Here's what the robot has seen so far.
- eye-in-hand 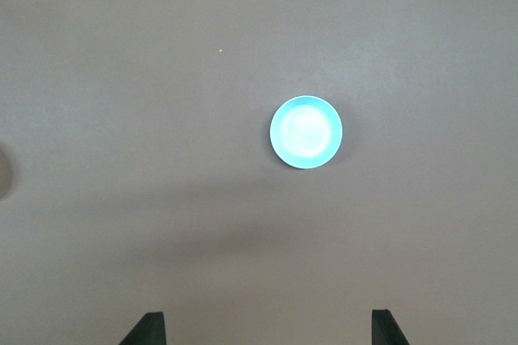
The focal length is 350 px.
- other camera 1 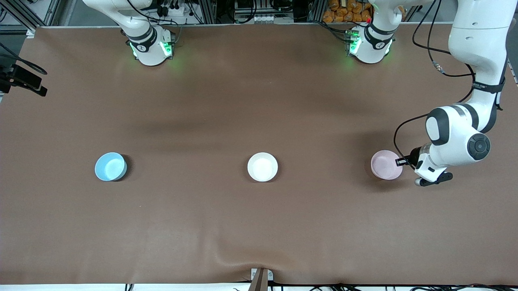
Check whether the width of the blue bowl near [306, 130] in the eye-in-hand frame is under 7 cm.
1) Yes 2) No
2
